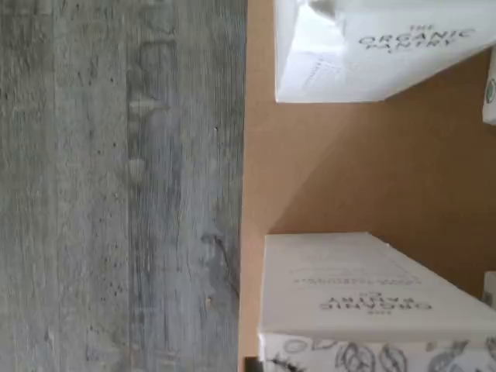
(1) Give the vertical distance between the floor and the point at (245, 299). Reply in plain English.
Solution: It's 0.072m up.
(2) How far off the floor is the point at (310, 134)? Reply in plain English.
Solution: Its height is 0.073m.
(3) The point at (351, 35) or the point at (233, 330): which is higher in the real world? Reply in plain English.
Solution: It's the point at (351, 35).
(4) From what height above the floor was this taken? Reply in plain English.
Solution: The camera is at 0.366m.
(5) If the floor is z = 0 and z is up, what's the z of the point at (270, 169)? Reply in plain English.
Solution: Its height is 0.072m.
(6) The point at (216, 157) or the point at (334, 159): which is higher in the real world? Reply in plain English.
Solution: The point at (334, 159) is higher.
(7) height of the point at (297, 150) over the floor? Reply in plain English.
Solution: It's 0.073m up.
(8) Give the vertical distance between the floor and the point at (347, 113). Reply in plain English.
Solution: Its height is 0.075m.
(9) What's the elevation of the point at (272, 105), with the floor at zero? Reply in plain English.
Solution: Its height is 0.072m.
